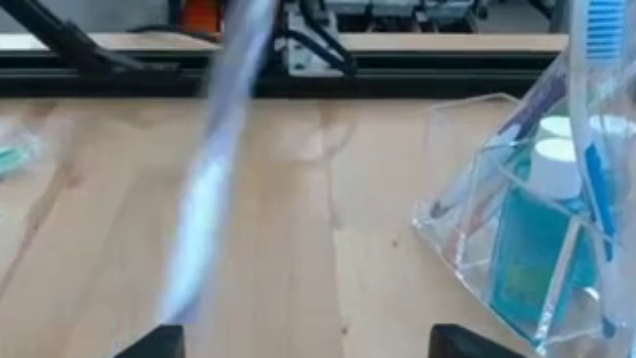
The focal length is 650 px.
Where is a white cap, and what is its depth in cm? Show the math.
Location: (552, 176)
Endpoints: (554, 140), (554, 199)
Size in the image = 199 − 140 = 59 px
True size ≈ 2.7 cm
Depth = focal length × true size ÷ size in the image = 650 × 2.7 ÷ 59 = 29.7 cm
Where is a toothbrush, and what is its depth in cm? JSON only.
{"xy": [5, 160], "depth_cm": 48.3}
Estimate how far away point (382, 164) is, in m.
0.48
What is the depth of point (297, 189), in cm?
45.8
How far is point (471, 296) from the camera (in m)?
0.36
